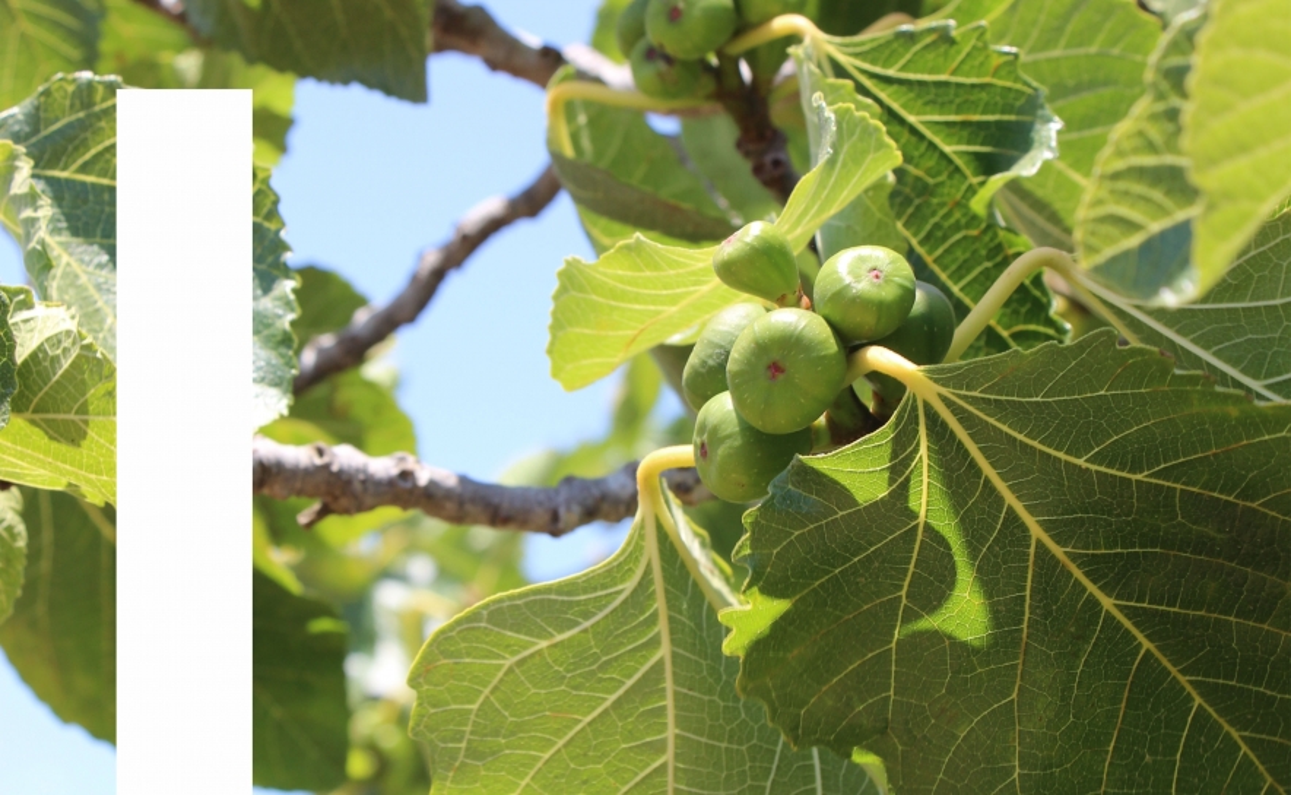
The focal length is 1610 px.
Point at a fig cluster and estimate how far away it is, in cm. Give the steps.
Location: (796, 352)
Edge pixels: (694, 443), (901, 256)
Span in pixels = √((901 − 694)² + (443 − 256)²) = 279 px
True span ≈ 6.1 cm
Depth = focal length × true span ÷ span in pixels = 1610 × 6.1 ÷ 279 = 35.2 cm
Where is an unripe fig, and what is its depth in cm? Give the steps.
Location: (786, 370)
Edge pixels: (752, 424), (820, 316)
Span in pixels = √((820 − 752)² + (424 − 316)²) = 128 px
True span ≈ 2.7 cm
Depth = focal length × true span ÷ span in pixels = 1610 × 2.7 ÷ 128 = 34.0 cm
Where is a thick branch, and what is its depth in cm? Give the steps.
Location: (444, 490)
Edge pixels: (251, 472), (707, 499)
Span in pixels = √((707 − 251)² + (499 − 472)²) = 457 px
True span ≈ 14.3 cm
Depth = focal length × true span ÷ span in pixels = 1610 × 14.3 ÷ 457 = 50.4 cm
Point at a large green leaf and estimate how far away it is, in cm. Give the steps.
Location: (685, 276)
Edge pixels: (551, 358), (890, 139)
Span in pixels = √((890 − 551)² + (358 − 139)²) = 404 px
True span ≈ 10.2 cm
Depth = focal length × true span ÷ span in pixels = 1610 × 10.2 ÷ 404 = 40.6 cm
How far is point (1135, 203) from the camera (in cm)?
29.0
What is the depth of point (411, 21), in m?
0.564
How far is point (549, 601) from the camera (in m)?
0.410
